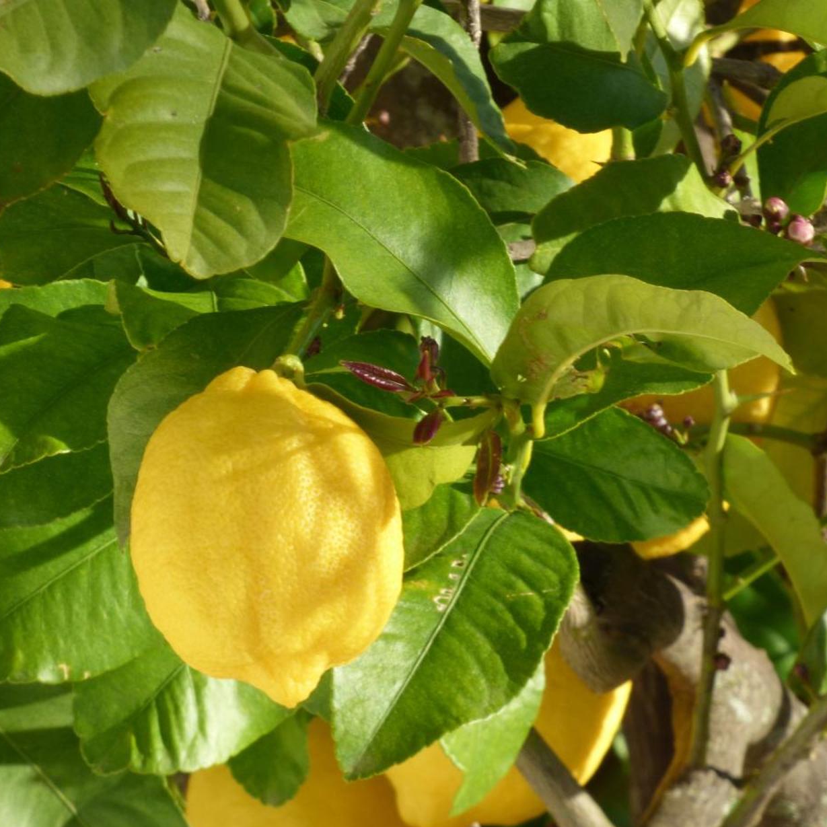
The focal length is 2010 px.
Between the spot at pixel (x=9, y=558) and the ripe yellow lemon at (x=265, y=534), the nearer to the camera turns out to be the ripe yellow lemon at (x=265, y=534).
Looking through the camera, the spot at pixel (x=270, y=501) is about fifty-one centimetres away.
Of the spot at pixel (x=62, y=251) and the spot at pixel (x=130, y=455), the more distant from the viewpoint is the spot at pixel (x=62, y=251).
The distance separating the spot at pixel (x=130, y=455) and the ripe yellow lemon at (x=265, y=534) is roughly four centimetres.
